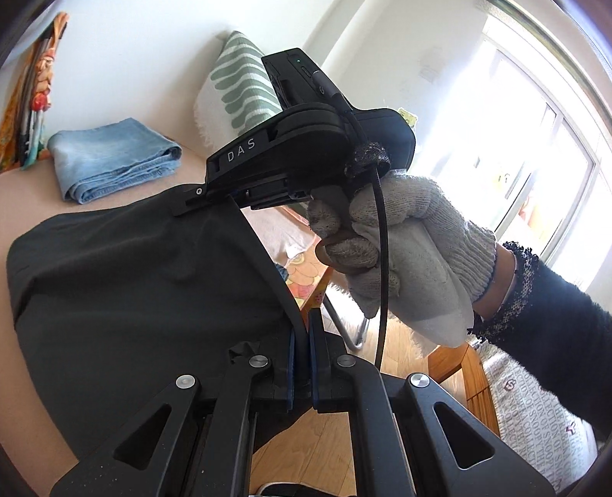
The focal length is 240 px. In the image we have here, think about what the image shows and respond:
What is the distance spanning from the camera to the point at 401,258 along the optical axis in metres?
0.127

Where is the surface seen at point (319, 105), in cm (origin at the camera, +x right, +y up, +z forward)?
(0.7, 6.9, 9.9)

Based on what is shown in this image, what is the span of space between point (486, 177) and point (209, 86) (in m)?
1.750

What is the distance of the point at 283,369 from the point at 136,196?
1.256ft

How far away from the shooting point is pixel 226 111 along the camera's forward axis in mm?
576

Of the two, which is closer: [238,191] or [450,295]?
[450,295]

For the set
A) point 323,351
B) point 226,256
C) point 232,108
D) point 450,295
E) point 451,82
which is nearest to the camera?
point 323,351

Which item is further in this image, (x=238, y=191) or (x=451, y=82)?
(x=451, y=82)

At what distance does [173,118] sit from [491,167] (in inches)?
74.07

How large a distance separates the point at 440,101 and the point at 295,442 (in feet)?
5.410

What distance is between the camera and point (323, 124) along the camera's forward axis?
9.7cm

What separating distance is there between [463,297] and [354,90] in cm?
143.0

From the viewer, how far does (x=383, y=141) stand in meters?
0.117

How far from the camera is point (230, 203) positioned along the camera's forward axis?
0.151 m

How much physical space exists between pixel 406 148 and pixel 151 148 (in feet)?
1.465

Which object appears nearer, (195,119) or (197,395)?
(197,395)

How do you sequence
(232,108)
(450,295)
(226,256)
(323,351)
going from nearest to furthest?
(323,351) → (450,295) → (226,256) → (232,108)

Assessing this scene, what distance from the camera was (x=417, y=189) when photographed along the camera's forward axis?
0.116 m

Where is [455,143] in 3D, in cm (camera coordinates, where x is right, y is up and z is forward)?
(92.1, 65.1, 114.2)

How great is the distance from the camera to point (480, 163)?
126.1 cm

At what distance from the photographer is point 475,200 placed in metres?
1.379

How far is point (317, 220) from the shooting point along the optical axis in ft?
0.485

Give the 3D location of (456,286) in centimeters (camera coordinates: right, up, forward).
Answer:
(9.6, -2.4, 12.7)
